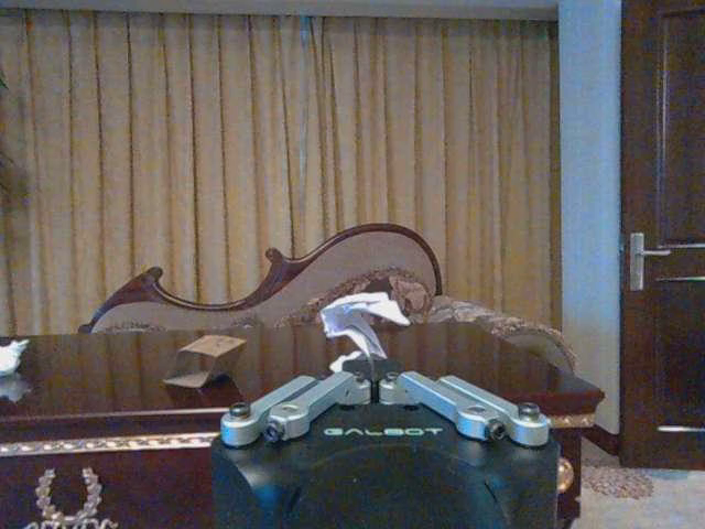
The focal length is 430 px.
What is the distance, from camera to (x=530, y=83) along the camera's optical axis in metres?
2.696

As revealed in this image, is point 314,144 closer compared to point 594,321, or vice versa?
point 594,321

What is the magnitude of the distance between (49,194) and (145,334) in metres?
2.183

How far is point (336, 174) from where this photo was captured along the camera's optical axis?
260.7 cm

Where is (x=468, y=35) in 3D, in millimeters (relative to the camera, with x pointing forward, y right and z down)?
(2650, 744, -1437)

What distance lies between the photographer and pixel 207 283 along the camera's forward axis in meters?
2.562

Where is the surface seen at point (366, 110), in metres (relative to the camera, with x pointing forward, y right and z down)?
(2.613, 0.108, -0.954)

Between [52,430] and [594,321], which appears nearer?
[52,430]

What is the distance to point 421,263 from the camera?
209.3cm

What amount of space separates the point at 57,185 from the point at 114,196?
317mm

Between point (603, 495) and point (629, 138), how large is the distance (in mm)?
1432

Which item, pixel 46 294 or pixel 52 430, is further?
pixel 46 294

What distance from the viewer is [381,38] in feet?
8.544

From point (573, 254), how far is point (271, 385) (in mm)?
2129

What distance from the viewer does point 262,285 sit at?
2083 mm

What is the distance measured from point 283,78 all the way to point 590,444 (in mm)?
2532

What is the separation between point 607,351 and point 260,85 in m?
2.314

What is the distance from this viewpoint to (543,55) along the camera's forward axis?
2701 millimetres

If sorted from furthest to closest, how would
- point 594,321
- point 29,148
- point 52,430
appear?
point 29,148
point 594,321
point 52,430

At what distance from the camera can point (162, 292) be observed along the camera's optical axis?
79.99 inches

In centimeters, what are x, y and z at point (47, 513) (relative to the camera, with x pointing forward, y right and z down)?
(45.8, -32.3, 26.3)

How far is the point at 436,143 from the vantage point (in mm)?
2652

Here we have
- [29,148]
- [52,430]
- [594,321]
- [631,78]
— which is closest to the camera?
[52,430]
